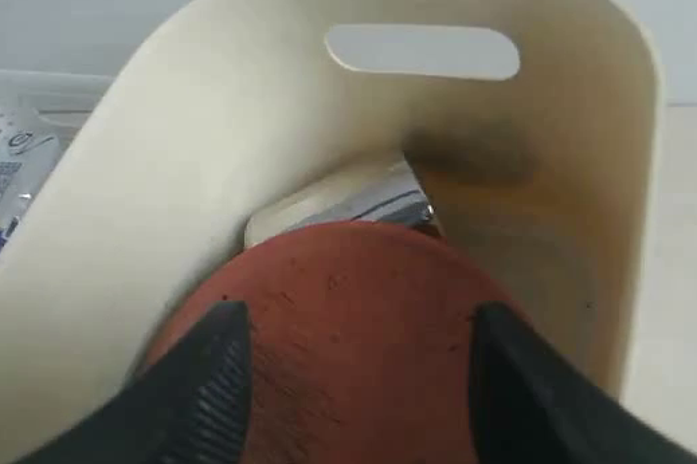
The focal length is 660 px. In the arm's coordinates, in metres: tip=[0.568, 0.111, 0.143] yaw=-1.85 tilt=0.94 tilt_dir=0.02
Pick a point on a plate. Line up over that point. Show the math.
Plate: pixel (361, 368)
Spot straight below the gripper: (464, 420)
Offset right in the picture: about -0.032 m
Offset up in the picture: about 0.018 m
Picture right, in the arm's axes = (cos(yaw), sin(yaw)) = (cos(-1.85), sin(-1.85)) = (-0.276, -0.961)
Picture up, in the arm's axes = (-sin(yaw), cos(yaw)) = (0.961, -0.276)
Move = offset right * picture right + offset up * picture up = -0.032 * (-0.276, -0.961) + 0.018 * (0.961, -0.276) = (0.026, 0.026) m
Goal = tip + move = (0.568, 0.111) + (0.026, 0.026) = (0.594, 0.137) m
Distance to move = sqrt(0.026^2 + 0.026^2) = 0.037 m
Lined up before the move (within 0.02 m)? 0.037 >= 0.02, so no
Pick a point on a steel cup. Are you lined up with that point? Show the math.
Steel cup: pixel (364, 204)
Spot straight below the gripper: (464, 420)
Offset right in the picture: about -0.036 m
Offset up in the picture: about 0.082 m
Picture right, in the arm's axes = (cos(yaw), sin(yaw)) = (cos(-1.85), sin(-1.85)) = (-0.276, -0.961)
Picture up, in the arm's axes = (-sin(yaw), cos(yaw)) = (0.961, -0.276)
Move = offset right * picture right + offset up * picture up = -0.036 * (-0.276, -0.961) + 0.082 * (0.961, -0.276) = (0.089, 0.012) m
Goal = tip + move = (0.568, 0.111) + (0.089, 0.012) = (0.657, 0.123) m
Distance to move = sqrt(0.089^2 + 0.012^2) = 0.090 m
Lined up (within 0.02 m)? 0.090 >= 0.02, so no
